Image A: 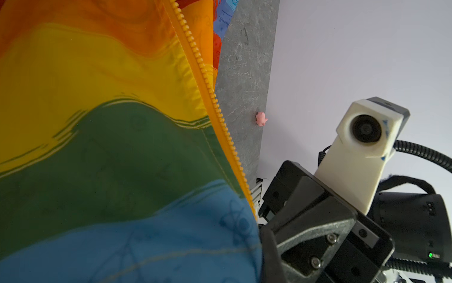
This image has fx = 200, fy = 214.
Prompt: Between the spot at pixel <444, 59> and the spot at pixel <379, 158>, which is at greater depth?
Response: The spot at pixel <444, 59> is the farther one.

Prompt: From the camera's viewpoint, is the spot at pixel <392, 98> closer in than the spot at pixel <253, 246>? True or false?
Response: False

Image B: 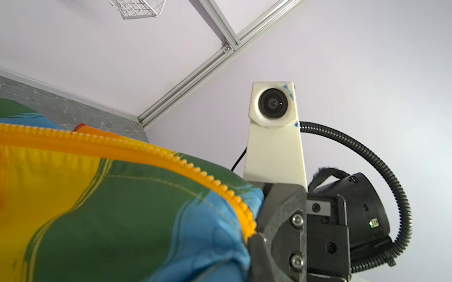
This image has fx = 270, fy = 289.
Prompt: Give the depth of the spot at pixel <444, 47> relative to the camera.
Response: About 0.665 metres.

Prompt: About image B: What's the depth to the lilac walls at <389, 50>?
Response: Somewhere near 0.708 metres.

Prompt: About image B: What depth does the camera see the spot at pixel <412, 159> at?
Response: It's 0.667 metres away.

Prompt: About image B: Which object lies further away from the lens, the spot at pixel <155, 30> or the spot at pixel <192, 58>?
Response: The spot at pixel <192, 58> is more distant.

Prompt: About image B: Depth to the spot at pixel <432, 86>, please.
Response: Maybe 0.667 metres.

